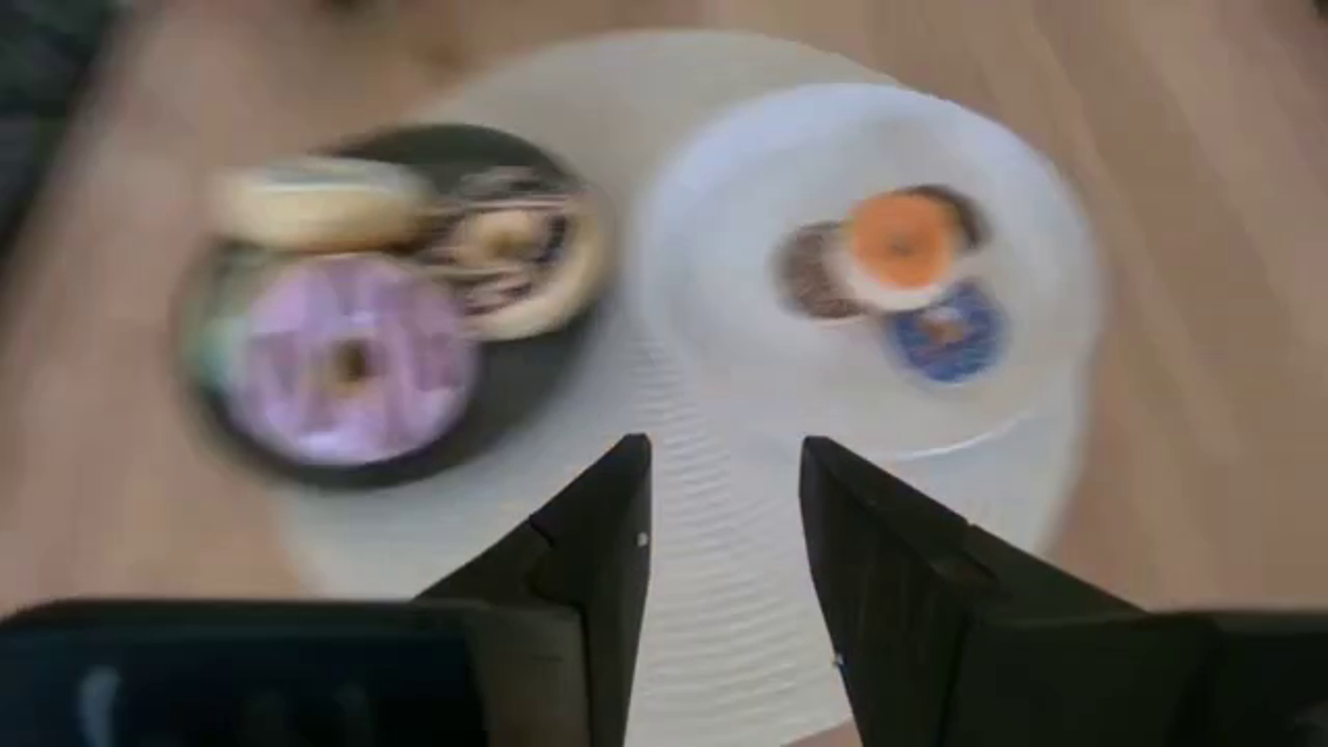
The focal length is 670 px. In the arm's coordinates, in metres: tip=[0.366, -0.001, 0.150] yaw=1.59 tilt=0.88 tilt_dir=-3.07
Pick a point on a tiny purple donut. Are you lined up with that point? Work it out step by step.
Tiny purple donut: pixel (353, 372)
Going straight down, the gripper lands at: (721, 633)
Error right in the image ≈ -0.133 m
Error up in the image ≈ 0.085 m
Image right, in the arm's axes = (cos(yaw), sin(yaw)) = (cos(1.59), sin(1.59)) = (-0.019, 1.000)
Image up, in the arm's axes = (-sin(yaw), cos(yaw)) = (-1.000, -0.019)
Move = error right × image right + error up × image up = -0.133 × (-0.019, 1.000) + 0.085 × (-1.000, -0.019) = (-0.082, -0.135) m
Target = tip + move = (0.366, -0.001) + (-0.082, -0.135) = (0.284, -0.136) m
Distance to move = √((-0.082)² + (-0.135)²) = 0.158 m
Lined up (within 0.02 m)? 0.158 ≥ 0.02, so no
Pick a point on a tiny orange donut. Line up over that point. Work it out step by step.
Tiny orange donut: pixel (901, 220)
Going straight down, the gripper lands at: (721, 633)
Error right in the image ≈ 0.075 m
Error up in the image ≈ 0.140 m
Image right, in the arm's axes = (cos(yaw), sin(yaw)) = (cos(1.59), sin(1.59)) = (-0.019, 1.000)
Image up, in the arm's axes = (-sin(yaw), cos(yaw)) = (-1.000, -0.019)
Move = error right × image right + error up × image up = 0.075 × (-0.019, 1.000) + 0.140 × (-1.000, -0.019) = (-0.141, 0.072) m
Target = tip + move = (0.366, -0.001) + (-0.141, 0.072) = (0.225, 0.071) m
Distance to move = √((-0.141)² + 0.072²) = 0.158 m
Lined up already (within 0.02 m)? 0.158 ≥ 0.02, so no
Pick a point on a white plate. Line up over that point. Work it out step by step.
White plate: pixel (818, 146)
Going straight down, the gripper lands at: (721, 633)
Error right in the image ≈ 0.056 m
Error up in the image ≈ 0.222 m
Image right, in the arm's axes = (cos(yaw), sin(yaw)) = (cos(1.59), sin(1.59)) = (-0.019, 1.000)
Image up, in the arm's axes = (-sin(yaw), cos(yaw)) = (-1.000, -0.019)
Move = error right × image right + error up × image up = 0.056 × (-0.019, 1.000) + 0.222 × (-1.000, -0.019) = (-0.223, 0.052) m
Target = tip + move = (0.366, -0.001) + (-0.223, 0.052) = (0.143, 0.051) m
Distance to move = √((-0.223)² + 0.052²) = 0.229 m
Lined up already (within 0.02 m)? 0.229 ≥ 0.02, so no
